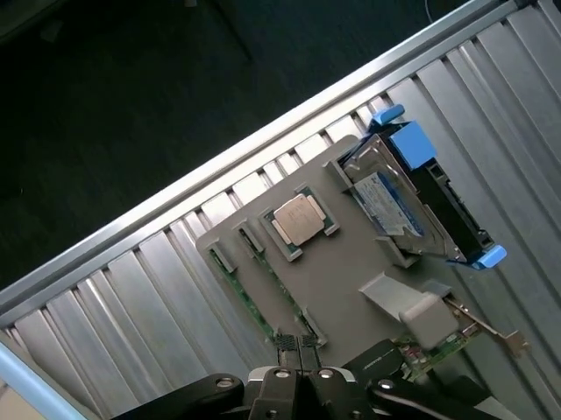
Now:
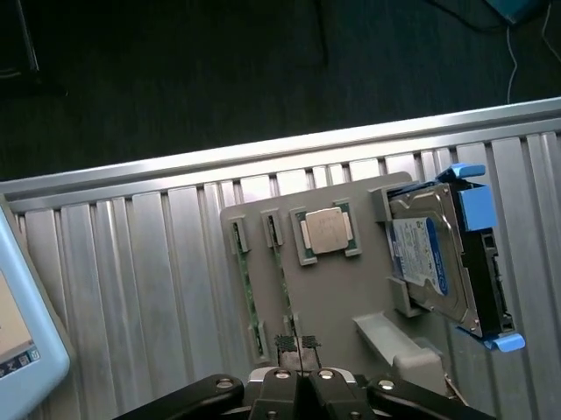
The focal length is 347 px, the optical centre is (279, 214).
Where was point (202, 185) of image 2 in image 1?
[167, 226]
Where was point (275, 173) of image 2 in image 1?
[231, 187]
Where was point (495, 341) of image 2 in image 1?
[480, 260]
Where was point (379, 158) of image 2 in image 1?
[320, 132]
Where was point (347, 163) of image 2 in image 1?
[293, 149]
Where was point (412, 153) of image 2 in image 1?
[349, 114]
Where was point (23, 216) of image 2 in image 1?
[14, 327]
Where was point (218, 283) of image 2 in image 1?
[221, 310]
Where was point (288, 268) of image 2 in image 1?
[279, 269]
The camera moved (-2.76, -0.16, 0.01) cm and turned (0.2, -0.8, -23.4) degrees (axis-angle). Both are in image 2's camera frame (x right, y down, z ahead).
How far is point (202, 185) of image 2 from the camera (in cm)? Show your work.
Same point in image 1: (167, 226)
Lens distortion: small
Corrected for the turn = (167, 226) rotated by (-0.2, 0.8, 23.4) degrees = (176, 183)
Disparity in x = 176 - 202 = -26 px
Pixels from centre = 176 - 279 = -103 px
Depth = (focal length · move right - pixels from centre · move ahead) / disparity = (347 · (-2.76) - (-103) · 0.01) / (-26) = (-957.72 - (-1.03)) / (-26) = -956.69 / (-26) = 36.8 cm
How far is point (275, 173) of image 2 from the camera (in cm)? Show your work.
Same point in image 1: (231, 187)
Lens distortion: small
Corrected for the turn = (231, 187) rotated by (-0.2, 0.8, 23.4) degrees = (250, 172)
Disparity in x = 250 - 275 = -25 px
Pixels from centre = 250 - 279 = -29 px
Depth = (focal length · move right - pixels from centre · move ahead) / disparity = (347 · (-2.76) - (-29) · 0.01) / (-25) = (-957.72 - (-0.29)) / (-25) = -957.43 / (-25) = 38.3 cm
